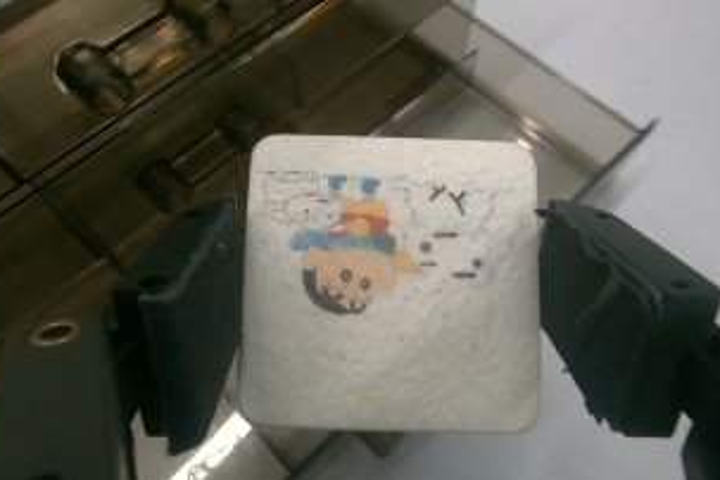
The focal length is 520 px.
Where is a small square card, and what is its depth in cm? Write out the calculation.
Position in the image: (393, 345)
Edge pixels: (246, 280), (538, 288)
Apparent size = √((538 − 246)² + (288 − 280)²) = 292 px
Physical size ≈ 6.0 cm
Depth = focal length × physical size / apparent size = 520 × 6.0 / 292 = 10.7 cm
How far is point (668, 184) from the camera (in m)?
0.183
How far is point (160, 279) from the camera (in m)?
0.078
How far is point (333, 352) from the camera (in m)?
0.103
